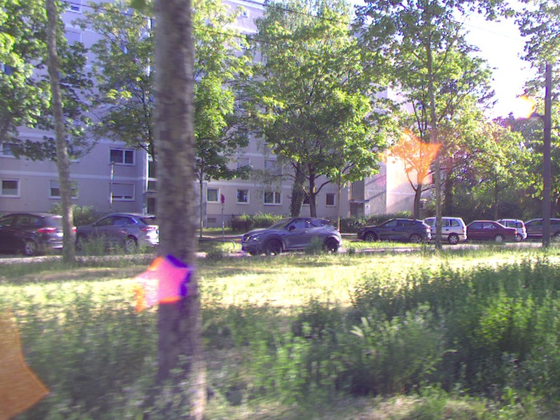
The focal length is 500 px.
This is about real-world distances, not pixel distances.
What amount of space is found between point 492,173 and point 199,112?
29126 millimetres

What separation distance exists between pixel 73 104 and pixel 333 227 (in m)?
13.8

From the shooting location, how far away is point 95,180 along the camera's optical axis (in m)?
39.7

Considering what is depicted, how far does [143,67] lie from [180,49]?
0.79 ft

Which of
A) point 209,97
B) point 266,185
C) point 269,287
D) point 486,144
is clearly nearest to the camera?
point 269,287

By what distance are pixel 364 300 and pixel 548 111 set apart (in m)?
26.0

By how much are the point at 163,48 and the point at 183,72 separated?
16 cm

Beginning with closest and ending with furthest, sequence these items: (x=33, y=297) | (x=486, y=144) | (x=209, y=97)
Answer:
(x=33, y=297), (x=209, y=97), (x=486, y=144)

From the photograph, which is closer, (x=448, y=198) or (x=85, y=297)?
(x=85, y=297)

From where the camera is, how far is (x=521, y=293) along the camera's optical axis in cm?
467

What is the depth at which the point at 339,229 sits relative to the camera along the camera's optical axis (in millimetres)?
20516

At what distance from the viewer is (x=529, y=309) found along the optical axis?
435 centimetres

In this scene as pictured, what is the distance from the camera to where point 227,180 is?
45.0 m

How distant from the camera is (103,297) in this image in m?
7.54

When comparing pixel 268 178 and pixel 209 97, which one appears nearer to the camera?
pixel 209 97

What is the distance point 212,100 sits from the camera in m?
24.2

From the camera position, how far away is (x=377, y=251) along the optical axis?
655 inches

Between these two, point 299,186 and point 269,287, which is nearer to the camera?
point 269,287

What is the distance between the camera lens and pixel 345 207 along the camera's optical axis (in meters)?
49.3

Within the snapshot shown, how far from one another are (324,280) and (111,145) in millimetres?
34510

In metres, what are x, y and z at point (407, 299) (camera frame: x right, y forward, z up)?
(1.47, 5.63, -0.99)

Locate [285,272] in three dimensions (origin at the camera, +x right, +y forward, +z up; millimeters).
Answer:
(127, 10905, -1314)

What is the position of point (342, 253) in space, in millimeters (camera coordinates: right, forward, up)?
(2040, 15904, -1334)
